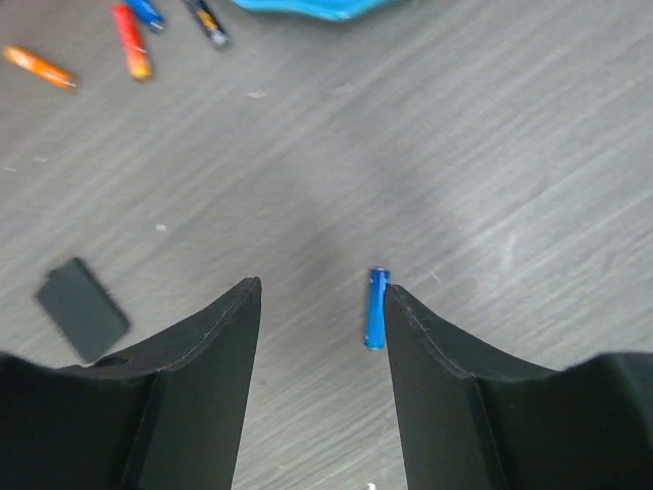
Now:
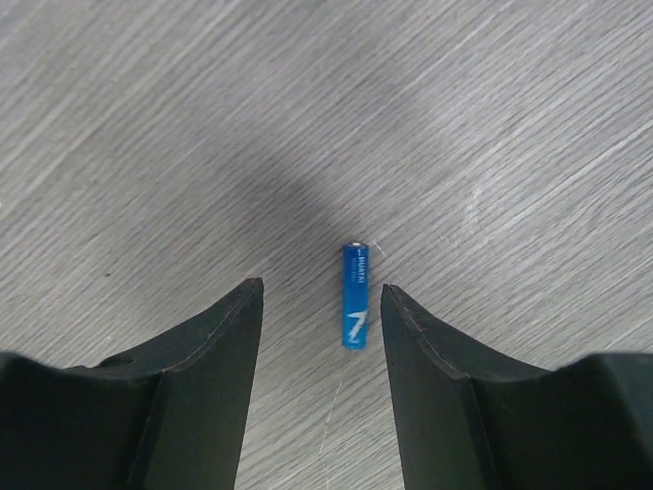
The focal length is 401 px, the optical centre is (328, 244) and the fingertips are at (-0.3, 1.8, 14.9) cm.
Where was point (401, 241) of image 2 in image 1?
[453, 272]
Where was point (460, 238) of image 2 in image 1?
[499, 273]
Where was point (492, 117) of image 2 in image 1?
[523, 184]
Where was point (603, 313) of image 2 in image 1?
[618, 342]
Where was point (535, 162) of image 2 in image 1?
[558, 218]
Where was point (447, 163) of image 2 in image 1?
[488, 217]
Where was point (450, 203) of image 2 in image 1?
[492, 245]
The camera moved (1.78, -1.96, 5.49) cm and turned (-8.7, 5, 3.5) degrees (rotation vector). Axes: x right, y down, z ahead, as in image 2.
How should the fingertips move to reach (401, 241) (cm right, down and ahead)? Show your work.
Same point in image 1: (453, 272)
Lens distortion: small
Without the rotation = (453, 272) rotated by (8.7, -5, -3.5) degrees = (415, 205)
Shift in y = 205 - 241 = -36 px
Pixels from centre = 205 - 244 = -39 px
Depth = (focal length * move down - pixels from centre * move ahead) / shift = (401 * (-1.96) - (-39) * 5.49) / (-36) = (-785.96 - (-214.11)) / (-36) = -571.85 / (-36) = 15.9 cm
Right of the camera = (x - centre x) * depth / focal length = (401 - 328) * 15.9 / 401 = 2.9 cm
Down from the camera = (y - centre y) * depth / focal length = (241 - 244) * 15.9 / 401 = -0.1 cm
From the fingertips = (right, down, depth) - fingertips = (2.9, -0.1, 15.9) - (-0.3, 1.8, 14.9) = (3.2, -1.9, 1.0) cm
Between the fingers? no
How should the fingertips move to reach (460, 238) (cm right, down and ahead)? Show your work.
Same point in image 1: (499, 273)
Lens distortion: small
Without the rotation = (499, 273) rotated by (8.7, -5, -3.5) degrees = (459, 203)
Shift in y = 203 - 238 = -35 px
Pixels from centre = 203 - 244 = -41 px
Depth = (focal length * move down - pixels from centre * move ahead) / shift = (401 * (-1.96) - (-41) * 5.49) / (-35) = (-785.96 - (-225.09)) / (-35) = -560.87 / (-35) = 16.0 cm
Right of the camera = (x - centre x) * depth / focal length = (460 - 328) * 16.0 / 401 = 5.3 cm
Down from the camera = (y - centre y) * depth / focal length = (238 - 244) * 16.0 / 401 = -0.2 cm
From the fingertips = (right, down, depth) - fingertips = (5.3, -0.2, 16.0) - (-0.3, 1.8, 14.9) = (5.6, -2.0, 1.1) cm
Between the fingers? no
